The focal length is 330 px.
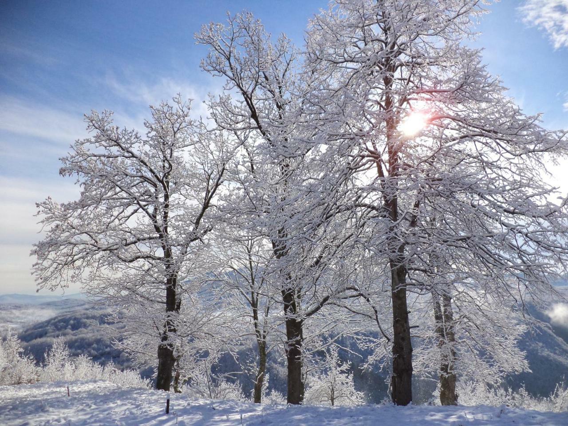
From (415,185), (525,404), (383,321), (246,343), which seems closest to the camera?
(415,185)

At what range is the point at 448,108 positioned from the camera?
6680 mm

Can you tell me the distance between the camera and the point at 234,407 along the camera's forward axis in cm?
667

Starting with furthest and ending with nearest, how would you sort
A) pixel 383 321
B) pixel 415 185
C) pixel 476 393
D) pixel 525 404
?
pixel 476 393 > pixel 525 404 > pixel 383 321 > pixel 415 185

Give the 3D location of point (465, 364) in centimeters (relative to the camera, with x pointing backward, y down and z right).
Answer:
(-1152, 531, 636)

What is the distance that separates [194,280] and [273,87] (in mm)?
6767

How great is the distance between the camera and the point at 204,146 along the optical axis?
11.3m

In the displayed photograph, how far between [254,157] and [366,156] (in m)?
3.29

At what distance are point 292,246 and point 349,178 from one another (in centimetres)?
201

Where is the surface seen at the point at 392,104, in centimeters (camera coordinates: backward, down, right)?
(-699, -230, 230)

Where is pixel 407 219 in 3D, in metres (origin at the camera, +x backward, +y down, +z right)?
(-7.05, 0.15, 2.65)

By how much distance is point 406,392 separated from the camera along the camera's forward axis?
21.2ft

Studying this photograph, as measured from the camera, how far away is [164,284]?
11.4 meters

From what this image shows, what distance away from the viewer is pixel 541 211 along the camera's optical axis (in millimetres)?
5828

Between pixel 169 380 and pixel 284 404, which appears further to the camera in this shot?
pixel 169 380

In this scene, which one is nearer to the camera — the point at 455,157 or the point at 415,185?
the point at 415,185

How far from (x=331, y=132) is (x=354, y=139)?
491 mm

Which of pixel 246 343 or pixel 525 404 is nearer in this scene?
pixel 246 343

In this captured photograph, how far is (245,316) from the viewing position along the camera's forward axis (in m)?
11.8

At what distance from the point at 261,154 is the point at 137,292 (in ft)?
22.3

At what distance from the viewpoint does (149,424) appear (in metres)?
5.61

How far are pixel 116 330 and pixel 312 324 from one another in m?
6.91

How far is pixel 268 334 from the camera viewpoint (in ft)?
35.7
